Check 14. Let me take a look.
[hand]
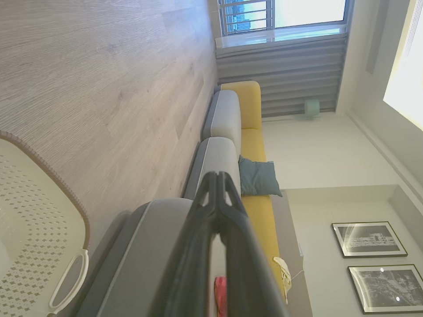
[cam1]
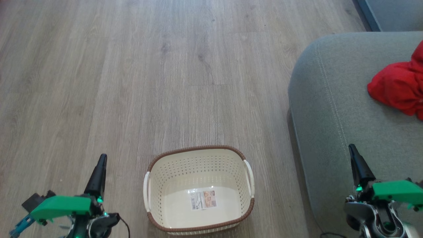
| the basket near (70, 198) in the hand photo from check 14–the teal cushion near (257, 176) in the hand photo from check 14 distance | 1.84 metres |
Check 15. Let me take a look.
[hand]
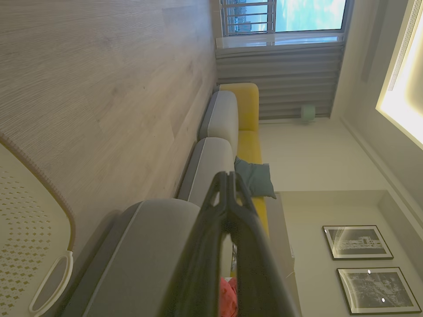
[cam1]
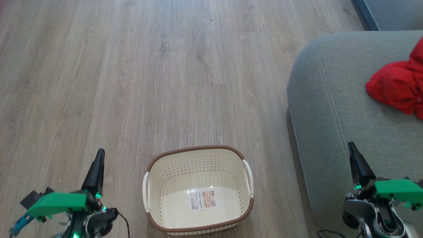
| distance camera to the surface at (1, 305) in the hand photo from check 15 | 0.37 metres |
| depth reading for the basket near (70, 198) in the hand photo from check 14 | 0.42 metres |
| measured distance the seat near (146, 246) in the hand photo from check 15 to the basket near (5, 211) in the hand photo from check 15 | 0.32 metres |
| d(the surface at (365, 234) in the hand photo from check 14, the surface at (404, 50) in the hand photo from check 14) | 2.36 metres |
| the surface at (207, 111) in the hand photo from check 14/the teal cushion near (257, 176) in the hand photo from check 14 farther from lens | The surface at (207, 111) in the hand photo from check 14 |
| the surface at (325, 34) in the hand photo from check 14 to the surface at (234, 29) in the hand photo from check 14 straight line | 1.49 metres |
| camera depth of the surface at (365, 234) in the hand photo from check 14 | 2.38 metres |
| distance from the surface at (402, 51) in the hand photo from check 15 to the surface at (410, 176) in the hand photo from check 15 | 1.64 metres |
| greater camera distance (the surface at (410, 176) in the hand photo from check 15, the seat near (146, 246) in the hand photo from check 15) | The surface at (410, 176) in the hand photo from check 15 |
